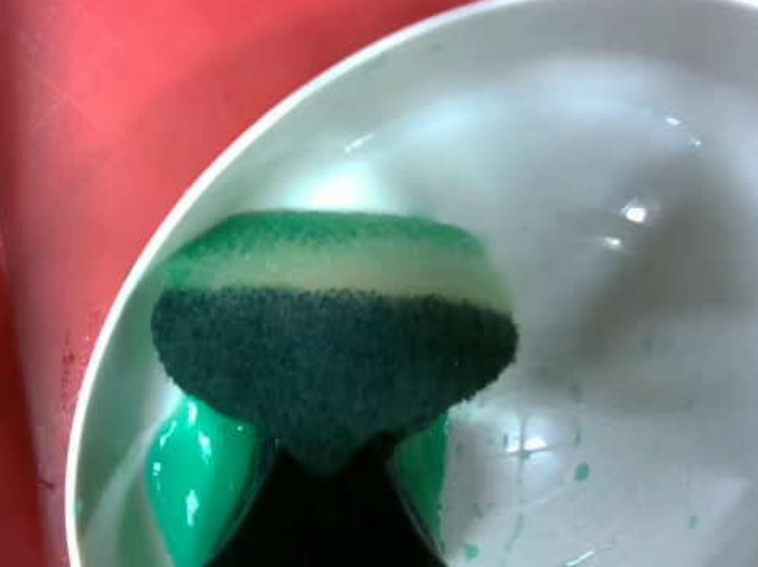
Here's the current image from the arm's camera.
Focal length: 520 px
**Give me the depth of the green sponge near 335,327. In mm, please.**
84

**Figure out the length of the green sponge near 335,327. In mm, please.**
59

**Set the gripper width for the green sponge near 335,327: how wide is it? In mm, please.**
41

